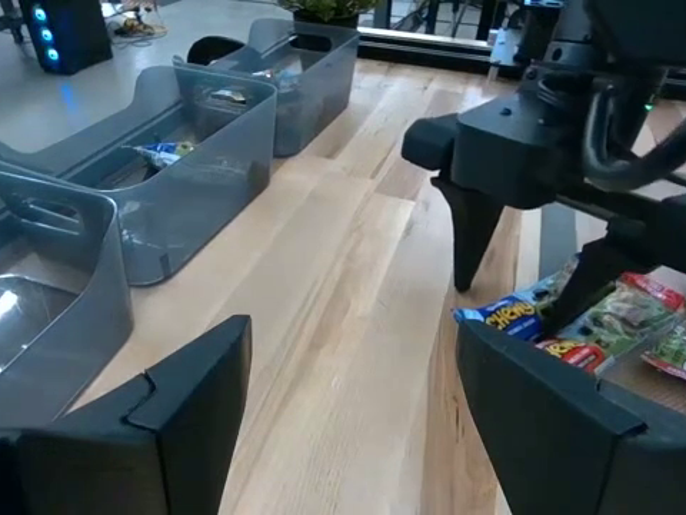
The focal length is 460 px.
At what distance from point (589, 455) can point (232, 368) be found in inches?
2.34

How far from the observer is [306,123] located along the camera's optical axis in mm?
477

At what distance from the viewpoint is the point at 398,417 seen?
0.814 feet

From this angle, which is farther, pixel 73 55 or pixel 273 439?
pixel 73 55

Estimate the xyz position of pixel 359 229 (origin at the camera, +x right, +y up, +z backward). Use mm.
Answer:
(13, 23, -379)

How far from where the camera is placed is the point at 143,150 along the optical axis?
41.4cm

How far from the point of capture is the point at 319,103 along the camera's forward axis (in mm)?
495

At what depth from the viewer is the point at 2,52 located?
3337mm

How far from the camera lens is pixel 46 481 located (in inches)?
1.44

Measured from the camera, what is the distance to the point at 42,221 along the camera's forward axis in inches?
11.81

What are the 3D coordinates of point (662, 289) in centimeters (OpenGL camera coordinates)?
(20.8, -2.1, -30.8)

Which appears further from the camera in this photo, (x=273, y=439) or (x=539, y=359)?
(x=273, y=439)

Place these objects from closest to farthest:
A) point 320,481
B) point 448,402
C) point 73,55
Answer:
point 320,481, point 448,402, point 73,55

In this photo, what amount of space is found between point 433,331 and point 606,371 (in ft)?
0.332

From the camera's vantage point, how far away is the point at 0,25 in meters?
3.349

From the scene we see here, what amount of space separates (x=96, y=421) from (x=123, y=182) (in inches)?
15.59

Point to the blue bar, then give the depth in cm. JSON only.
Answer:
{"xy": [506, 311], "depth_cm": 28.9}

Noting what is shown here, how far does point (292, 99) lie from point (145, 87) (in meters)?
0.136
